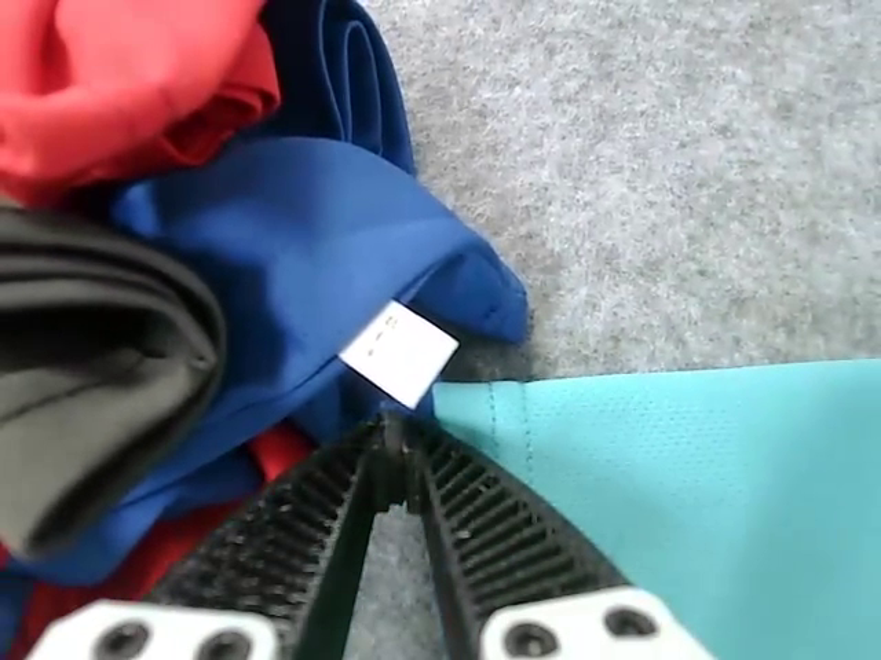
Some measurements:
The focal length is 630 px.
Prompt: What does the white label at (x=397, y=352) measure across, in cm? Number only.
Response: 1.5

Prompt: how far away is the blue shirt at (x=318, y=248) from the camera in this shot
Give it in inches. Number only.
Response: 4.5

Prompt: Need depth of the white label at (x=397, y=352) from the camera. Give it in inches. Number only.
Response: 4.3

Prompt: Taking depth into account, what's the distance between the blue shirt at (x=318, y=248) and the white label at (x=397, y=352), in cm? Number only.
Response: 2.4

